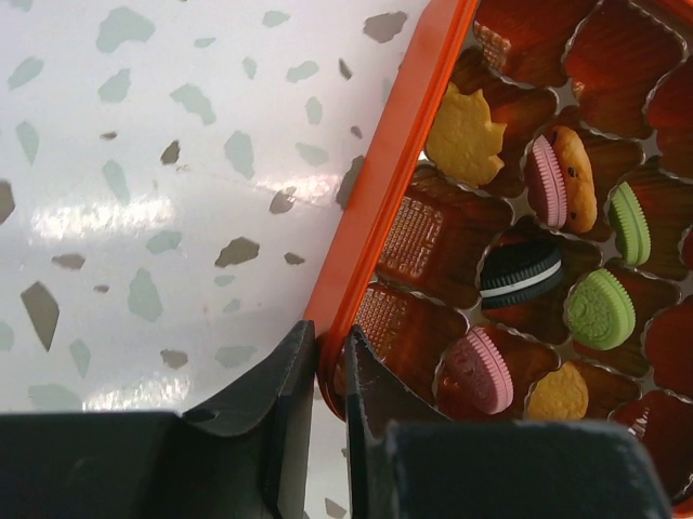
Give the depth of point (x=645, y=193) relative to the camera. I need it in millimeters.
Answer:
About 179 mm.
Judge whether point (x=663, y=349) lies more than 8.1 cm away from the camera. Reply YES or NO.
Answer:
YES.
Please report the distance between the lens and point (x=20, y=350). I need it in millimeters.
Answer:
About 164 mm.
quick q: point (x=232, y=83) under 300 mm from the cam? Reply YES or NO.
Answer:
YES.
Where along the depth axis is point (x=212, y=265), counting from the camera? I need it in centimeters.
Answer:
About 17.7 cm.
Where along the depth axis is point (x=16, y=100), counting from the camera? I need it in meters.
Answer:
About 0.156 m.
